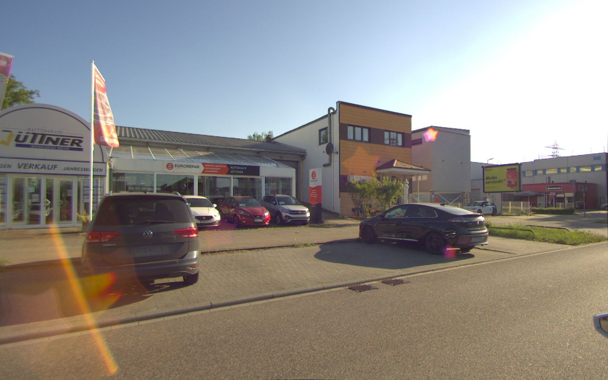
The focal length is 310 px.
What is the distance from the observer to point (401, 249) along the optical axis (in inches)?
390

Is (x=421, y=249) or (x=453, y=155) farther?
(x=453, y=155)

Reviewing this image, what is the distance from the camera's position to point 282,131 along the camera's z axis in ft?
106

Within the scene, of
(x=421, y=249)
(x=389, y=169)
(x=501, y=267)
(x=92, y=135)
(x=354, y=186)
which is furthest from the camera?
(x=389, y=169)

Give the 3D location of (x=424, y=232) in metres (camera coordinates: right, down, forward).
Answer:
(3.60, 1.19, 9.51)

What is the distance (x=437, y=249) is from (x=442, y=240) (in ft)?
0.93

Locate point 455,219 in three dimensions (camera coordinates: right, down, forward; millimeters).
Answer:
(4177, 741, 8730)

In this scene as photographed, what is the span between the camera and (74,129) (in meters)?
13.3

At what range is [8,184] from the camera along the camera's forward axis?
1226 cm

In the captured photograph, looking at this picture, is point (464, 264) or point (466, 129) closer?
point (464, 264)

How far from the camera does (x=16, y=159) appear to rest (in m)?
12.3

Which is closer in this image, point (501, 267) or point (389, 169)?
point (501, 267)

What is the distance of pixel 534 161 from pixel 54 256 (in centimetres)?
6970

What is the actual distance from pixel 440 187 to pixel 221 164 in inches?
1052

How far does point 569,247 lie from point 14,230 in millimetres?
20014

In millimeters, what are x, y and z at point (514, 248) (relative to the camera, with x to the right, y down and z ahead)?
(6640, 1724, 9964)

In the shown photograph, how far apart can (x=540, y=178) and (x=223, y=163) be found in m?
60.7

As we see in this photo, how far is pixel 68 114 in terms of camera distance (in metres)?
13.2

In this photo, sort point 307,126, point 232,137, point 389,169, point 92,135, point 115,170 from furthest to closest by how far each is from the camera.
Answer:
point 232,137
point 307,126
point 389,169
point 115,170
point 92,135

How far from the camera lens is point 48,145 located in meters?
12.9

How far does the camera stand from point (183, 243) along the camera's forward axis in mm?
5135

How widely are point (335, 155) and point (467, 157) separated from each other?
22644 millimetres

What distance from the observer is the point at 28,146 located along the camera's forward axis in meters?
12.6
